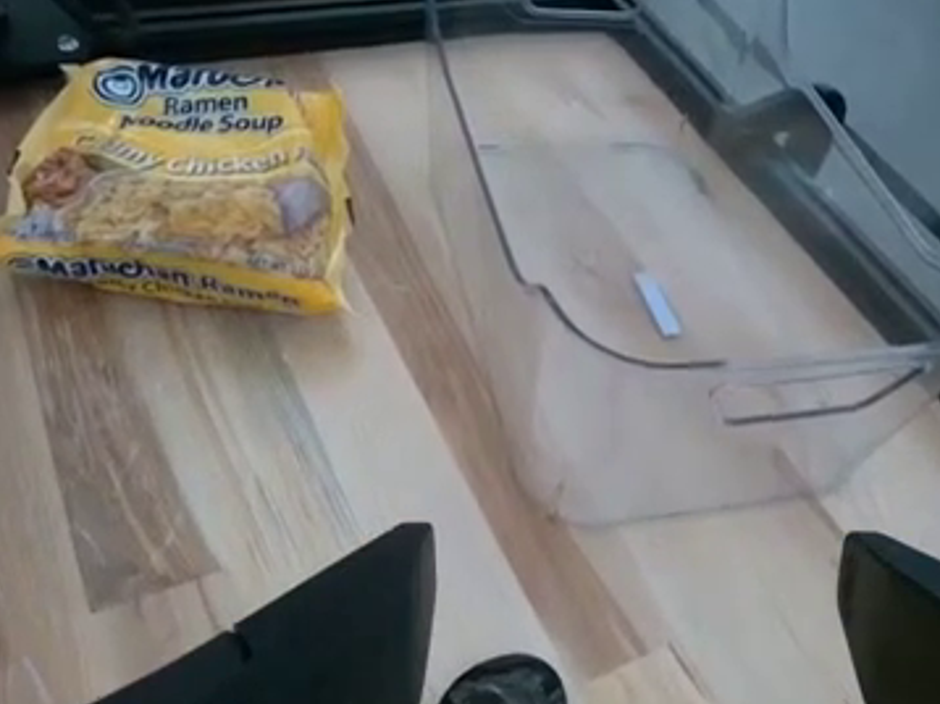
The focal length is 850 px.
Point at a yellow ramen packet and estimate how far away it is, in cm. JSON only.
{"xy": [179, 203], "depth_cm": 32.2}
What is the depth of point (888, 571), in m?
0.093
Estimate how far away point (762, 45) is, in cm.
43.8
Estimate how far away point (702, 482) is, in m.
0.310
